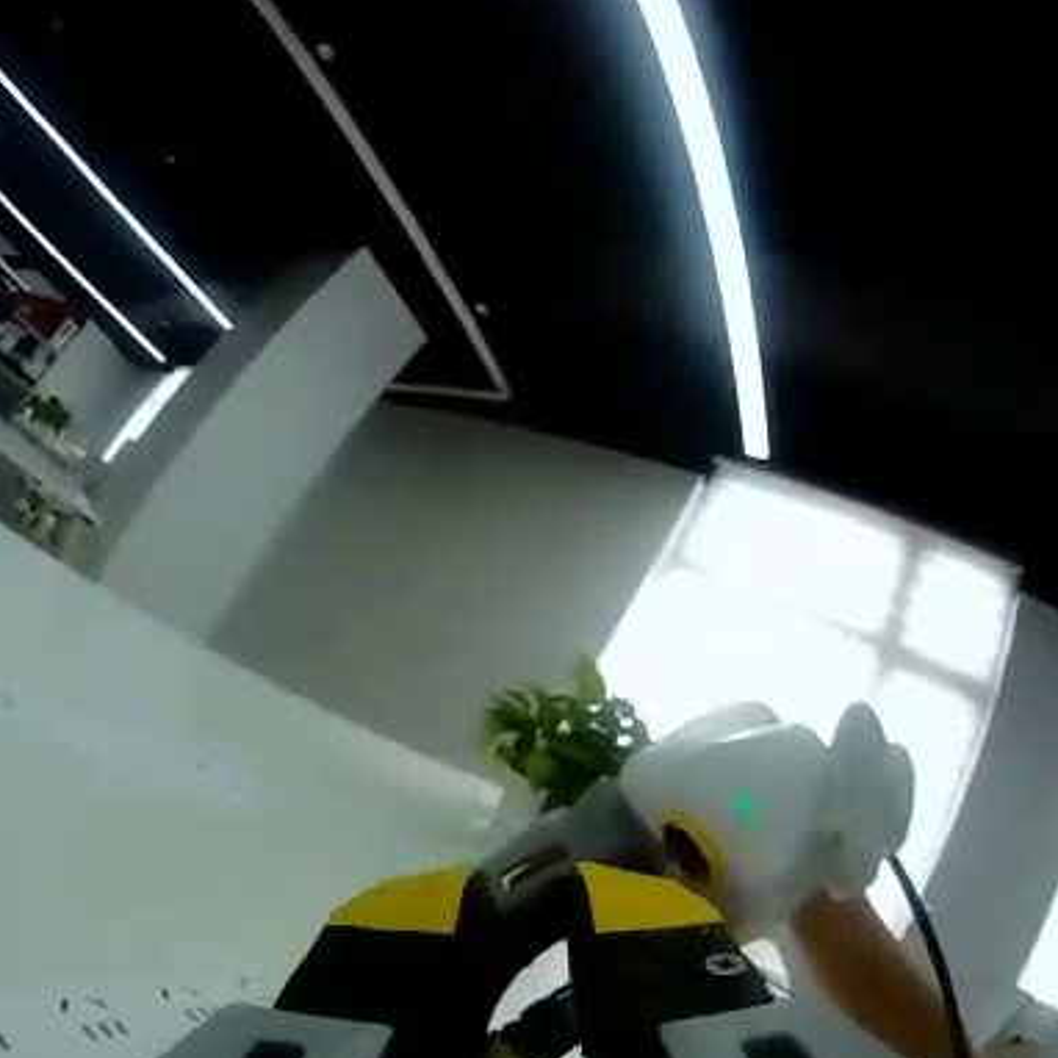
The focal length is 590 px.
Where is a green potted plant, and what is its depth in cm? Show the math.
Location: (560, 743)
Endpoints: (501, 766), (625, 698)
Apparent size = sqrt((625 - 501)^2 + (766 - 698)^2) = 141 px
Actual size ≈ 25.4 cm
Distance from the camera = focal length * actual size / apparent size = 590 * 25.4 / 141 = 106.3 cm
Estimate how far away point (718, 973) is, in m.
0.07
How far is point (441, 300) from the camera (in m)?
2.77
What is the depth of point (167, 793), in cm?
35.5
